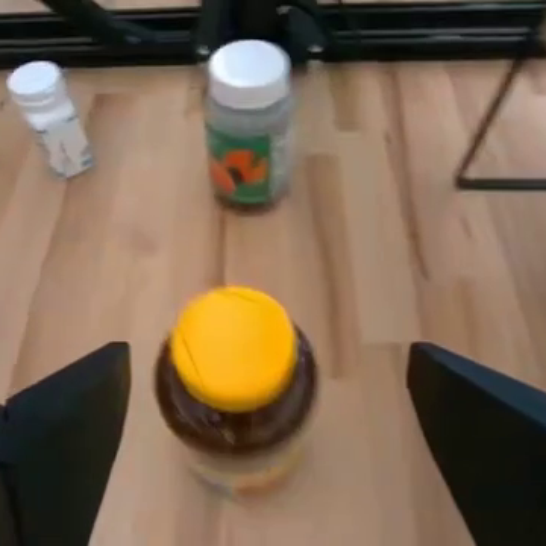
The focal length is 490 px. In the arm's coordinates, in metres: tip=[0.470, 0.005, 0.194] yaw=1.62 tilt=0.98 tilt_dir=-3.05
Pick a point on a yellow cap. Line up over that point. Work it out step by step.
Yellow cap: pixel (232, 378)
Going straight down, the gripper lands at: (265, 519)
Offset right in the picture: about -0.013 m
Offset up in the picture: about 0.030 m
Picture right, in the arm's axes = (cos(yaw), sin(yaw)) = (cos(1.62), sin(1.62)) = (-0.049, 0.999)
Picture up, in the arm's axes = (-sin(yaw), cos(yaw)) = (-0.999, -0.049)
Move = offset right * picture right + offset up * picture up = -0.013 * (-0.049, 0.999) + 0.030 * (-0.999, -0.049) = (-0.029, -0.014) m
Target = tip + move = (0.470, 0.005) + (-0.029, -0.014) = (0.441, -0.009) m
Length of the move = sqrt((-0.029)^2 + (-0.014)^2) = 0.032 m
Lined up before the move (within 0.02 m)? 0.032 >= 0.02, so no
